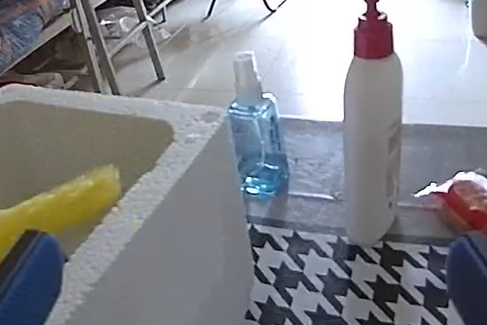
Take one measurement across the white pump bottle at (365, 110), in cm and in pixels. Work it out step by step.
Real size ~ 3.9 cm
Opposite edges: (343, 112), (403, 108)
Size in pixels = sqrt((403 - 343)**2 + (112 - 108)**2) = 60 px
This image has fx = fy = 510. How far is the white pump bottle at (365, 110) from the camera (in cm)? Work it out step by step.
Depth = focal length * real size / size in pixels = 510 * 3.9 / 60 = 33.1 cm
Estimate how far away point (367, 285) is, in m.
0.326
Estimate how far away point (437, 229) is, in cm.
36.0
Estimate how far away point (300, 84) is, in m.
2.160
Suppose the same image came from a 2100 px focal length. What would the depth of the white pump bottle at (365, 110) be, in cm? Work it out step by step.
Depth = focal length * real size / size in pixels = 2100 * 3.9 / 60 = 136.5 cm
